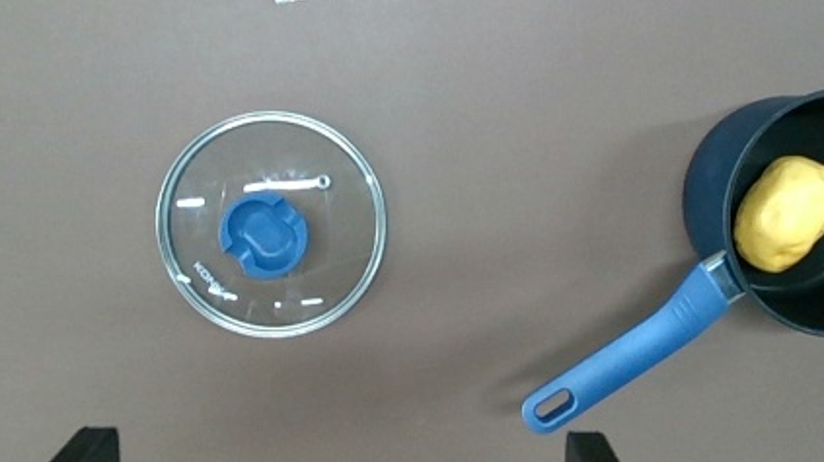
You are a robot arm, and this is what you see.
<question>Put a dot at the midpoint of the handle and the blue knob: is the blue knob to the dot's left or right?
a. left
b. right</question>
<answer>a</answer>
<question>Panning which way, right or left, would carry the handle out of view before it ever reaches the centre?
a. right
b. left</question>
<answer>b</answer>
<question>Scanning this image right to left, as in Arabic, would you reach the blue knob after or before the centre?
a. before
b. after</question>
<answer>b</answer>
